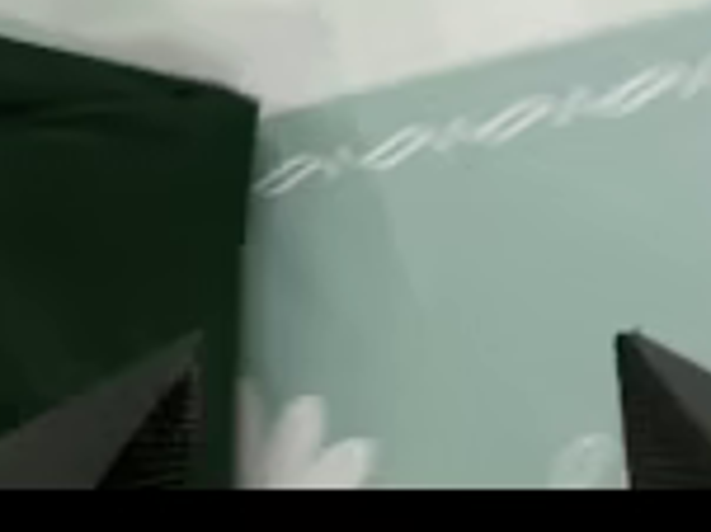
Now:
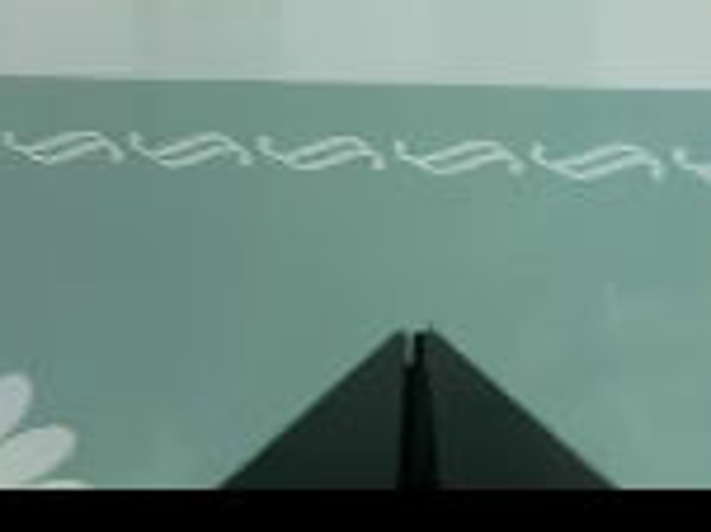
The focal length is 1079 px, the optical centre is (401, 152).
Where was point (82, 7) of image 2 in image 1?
[295, 29]
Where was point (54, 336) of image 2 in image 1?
[329, 348]
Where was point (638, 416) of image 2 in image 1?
out of view
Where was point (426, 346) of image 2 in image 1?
on the gripper
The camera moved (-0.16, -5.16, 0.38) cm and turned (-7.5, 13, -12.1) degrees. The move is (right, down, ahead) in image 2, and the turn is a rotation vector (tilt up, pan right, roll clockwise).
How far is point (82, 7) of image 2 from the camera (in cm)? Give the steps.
In image 1: (295, 29)
Lens distortion: small
Corrected for the turn = (295, 29) rotated by (7.5, -13, 12.1) degrees = (80, -174)
Shift in y = -174 - 7 = -181 px
Pixels from centre = -174 - 152 = -326 px
Depth = (focal length × move down - pixels from centre × move ahead) / shift = (1079 × (-5.16) - (-326) × 0.38) / (-181) = (-5567.64 - (-123.88)) / (-181) = -5443.76 / (-181) = 30.1 cm
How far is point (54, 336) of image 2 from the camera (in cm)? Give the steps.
In image 1: (329, 348)
Lens distortion: small
Corrected for the turn = (329, 348) rotated by (7.5, -13, 12.1) degrees = (53, 164)
Shift in y = 164 - 336 = -172 px
Pixels from centre = 164 - 152 = 12 px
Depth = (focal length × move down - pixels from centre × move ahead) / shift = (1079 × (-5.16) - 12 × 0.38) / (-172) = (-5567.64 - 4.56) / (-172) = -5572.2 / (-172) = 32.4 cm
